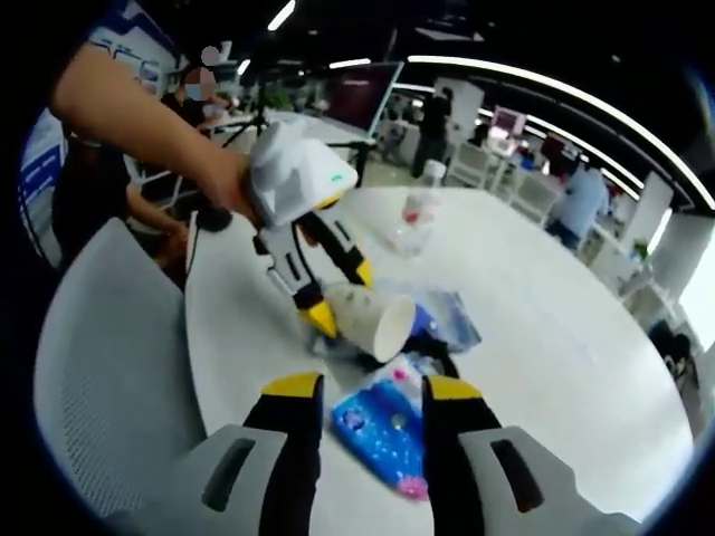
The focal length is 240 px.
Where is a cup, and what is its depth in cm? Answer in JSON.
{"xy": [373, 321], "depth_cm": 20.3}
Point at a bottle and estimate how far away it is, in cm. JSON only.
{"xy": [413, 233], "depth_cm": 40.9}
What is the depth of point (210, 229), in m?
0.39
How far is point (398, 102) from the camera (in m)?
4.01
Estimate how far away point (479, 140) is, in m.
2.27
